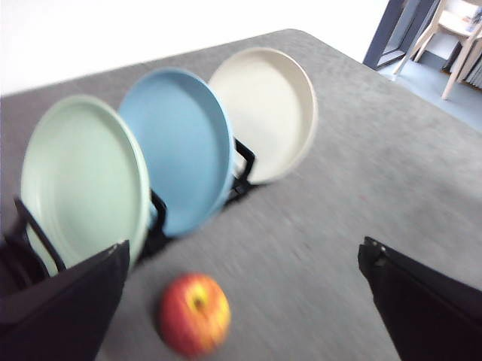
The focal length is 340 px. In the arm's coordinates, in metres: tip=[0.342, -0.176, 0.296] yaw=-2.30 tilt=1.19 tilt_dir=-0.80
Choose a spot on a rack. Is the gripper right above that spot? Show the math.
Rack: at (249, 156)
Where the gripper would land: below the picture
Offset right in the picture: about 0.037 m
Offset up in the picture: about 0.315 m
Picture right, in the arm's axes = (cos(yaw), sin(yaw)) = (cos(-2.30), sin(-2.30)) = (-0.666, -0.746)
Picture up, in the arm's axes = (-sin(yaw), cos(yaw)) = (0.746, -0.666)
Move = offset right * picture right + offset up * picture up = 0.037 * (-0.666, -0.746) + 0.315 * (0.746, -0.666) = (0.210, -0.237) m
New position = tip + move = (0.342, -0.176) + (0.210, -0.237) = (0.552, -0.413) m
Length of the move = sqrt(0.210^2 + (-0.237)^2) = 0.317 m
Lined up (within 0.02 m)? 0.317 >= 0.02, so no
